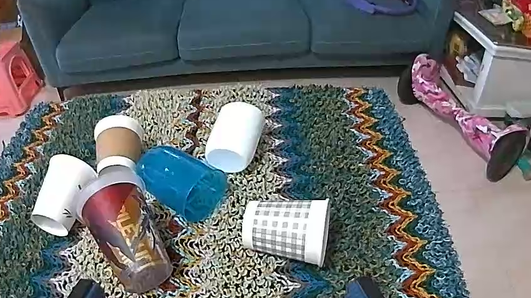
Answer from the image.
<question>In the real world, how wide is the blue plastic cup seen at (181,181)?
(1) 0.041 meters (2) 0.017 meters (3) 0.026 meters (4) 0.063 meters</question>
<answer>(4)</answer>
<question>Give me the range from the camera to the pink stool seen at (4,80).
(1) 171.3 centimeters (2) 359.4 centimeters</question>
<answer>(1)</answer>
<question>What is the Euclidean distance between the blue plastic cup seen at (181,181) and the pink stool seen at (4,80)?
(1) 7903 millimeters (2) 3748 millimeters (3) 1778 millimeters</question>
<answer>(3)</answer>
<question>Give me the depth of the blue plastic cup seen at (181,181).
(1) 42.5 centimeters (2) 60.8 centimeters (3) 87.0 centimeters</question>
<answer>(1)</answer>
